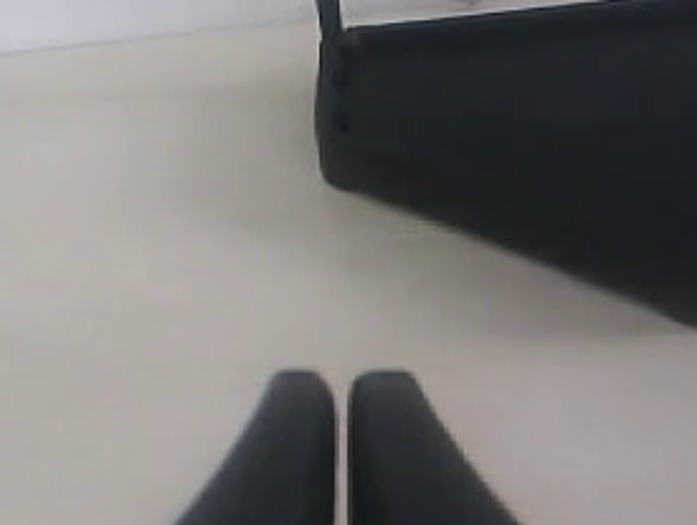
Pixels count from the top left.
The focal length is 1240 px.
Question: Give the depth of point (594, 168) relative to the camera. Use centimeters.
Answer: 49.9

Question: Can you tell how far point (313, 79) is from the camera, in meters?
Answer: 0.616

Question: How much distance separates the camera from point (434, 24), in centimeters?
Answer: 62.9

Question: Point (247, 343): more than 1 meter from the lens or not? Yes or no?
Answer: no

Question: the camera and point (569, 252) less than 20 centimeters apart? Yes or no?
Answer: no

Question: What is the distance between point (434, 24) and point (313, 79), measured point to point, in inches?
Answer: 2.8

